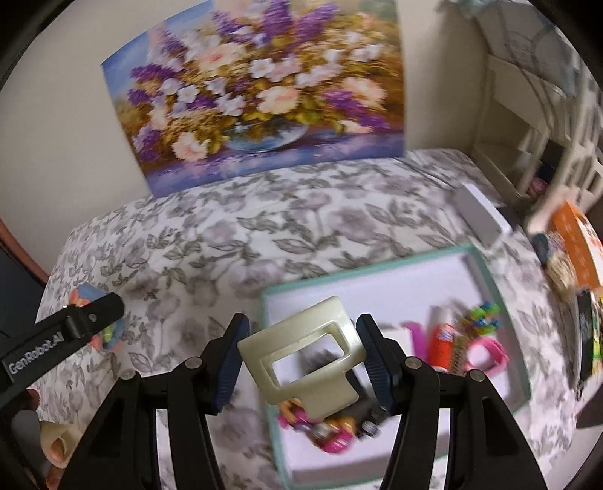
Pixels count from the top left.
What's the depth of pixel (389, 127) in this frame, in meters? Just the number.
0.375
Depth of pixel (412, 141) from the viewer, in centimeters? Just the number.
44.6
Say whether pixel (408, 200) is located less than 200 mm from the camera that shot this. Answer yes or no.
No
